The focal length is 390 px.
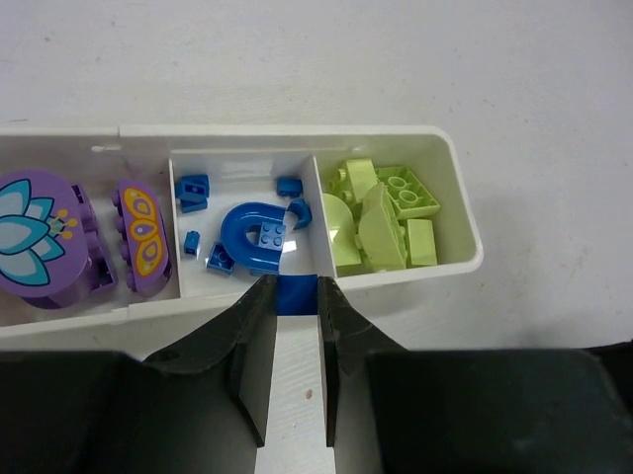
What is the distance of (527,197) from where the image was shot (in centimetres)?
34.4

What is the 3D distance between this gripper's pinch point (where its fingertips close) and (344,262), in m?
0.087

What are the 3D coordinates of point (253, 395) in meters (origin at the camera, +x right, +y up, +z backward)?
(-0.014, -0.034, -0.085)

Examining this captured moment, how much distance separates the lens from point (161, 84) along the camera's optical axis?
274 mm

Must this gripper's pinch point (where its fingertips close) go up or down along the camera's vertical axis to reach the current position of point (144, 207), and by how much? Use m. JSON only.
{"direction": "up", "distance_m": 0.035}

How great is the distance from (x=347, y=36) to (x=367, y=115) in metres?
0.079

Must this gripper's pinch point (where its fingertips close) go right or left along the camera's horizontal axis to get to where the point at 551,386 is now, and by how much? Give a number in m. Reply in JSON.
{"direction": "right", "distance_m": 0.026}

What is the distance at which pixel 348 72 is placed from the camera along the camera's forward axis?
32.5 centimetres

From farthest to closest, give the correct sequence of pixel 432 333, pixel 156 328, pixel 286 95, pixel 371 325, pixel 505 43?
pixel 505 43 → pixel 286 95 → pixel 432 333 → pixel 156 328 → pixel 371 325

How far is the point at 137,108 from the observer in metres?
0.265

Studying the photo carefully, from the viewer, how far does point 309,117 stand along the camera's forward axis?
30.2 centimetres

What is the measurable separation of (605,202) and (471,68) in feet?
0.605

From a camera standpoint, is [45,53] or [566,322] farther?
[566,322]

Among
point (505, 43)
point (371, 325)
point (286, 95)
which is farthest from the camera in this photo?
point (505, 43)

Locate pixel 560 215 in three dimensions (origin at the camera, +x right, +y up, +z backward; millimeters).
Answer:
(220, 24, -349)

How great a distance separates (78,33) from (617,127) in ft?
1.666

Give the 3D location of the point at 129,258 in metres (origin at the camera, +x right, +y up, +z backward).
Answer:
(-0.101, -0.008, -0.205)

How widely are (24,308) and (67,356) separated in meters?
0.226

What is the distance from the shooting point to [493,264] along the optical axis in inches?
12.33

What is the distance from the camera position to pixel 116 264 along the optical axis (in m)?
0.229

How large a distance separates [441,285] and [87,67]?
296 millimetres

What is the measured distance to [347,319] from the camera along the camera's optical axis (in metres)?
0.100

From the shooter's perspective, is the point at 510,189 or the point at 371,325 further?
the point at 510,189

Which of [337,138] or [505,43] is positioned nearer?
[337,138]

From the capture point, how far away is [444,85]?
0.353 metres

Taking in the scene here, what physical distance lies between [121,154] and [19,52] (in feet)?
0.418

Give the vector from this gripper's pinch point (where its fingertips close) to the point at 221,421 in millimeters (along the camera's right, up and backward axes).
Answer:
(-9, -11, 91)
